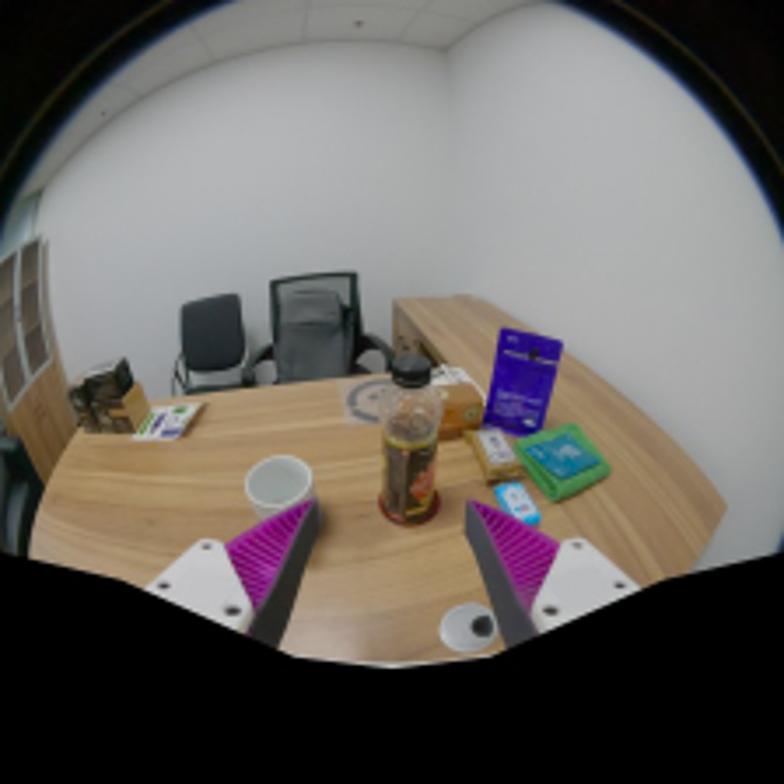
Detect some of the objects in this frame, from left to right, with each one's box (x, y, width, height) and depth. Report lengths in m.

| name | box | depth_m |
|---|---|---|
| black office chair | [172, 294, 84, 102] | 1.354 |
| white cup | [245, 455, 70, 67] | 0.389 |
| black office chair | [245, 273, 147, 112] | 1.229 |
| clear bottle | [378, 354, 66, 171] | 0.310 |
| brown cardboard box | [438, 385, 45, 56] | 0.527 |
| purple pouch | [483, 329, 81, 109] | 0.528 |
| blue small packet | [494, 483, 45, 42] | 0.404 |
| blue small packet | [525, 434, 73, 46] | 0.457 |

